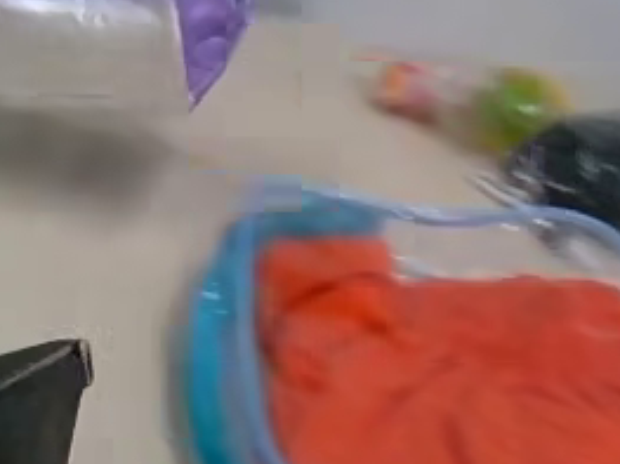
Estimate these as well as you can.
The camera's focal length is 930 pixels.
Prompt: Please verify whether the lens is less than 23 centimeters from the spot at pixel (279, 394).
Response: No

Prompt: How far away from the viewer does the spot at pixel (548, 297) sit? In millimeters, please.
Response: About 404 millimeters

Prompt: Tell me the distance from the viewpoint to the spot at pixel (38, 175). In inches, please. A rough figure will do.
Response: About 20 inches

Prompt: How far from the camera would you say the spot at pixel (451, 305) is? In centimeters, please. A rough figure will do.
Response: About 40 centimeters

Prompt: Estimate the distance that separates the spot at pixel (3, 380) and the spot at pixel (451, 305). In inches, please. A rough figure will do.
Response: About 13 inches

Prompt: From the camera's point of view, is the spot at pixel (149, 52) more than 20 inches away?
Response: No

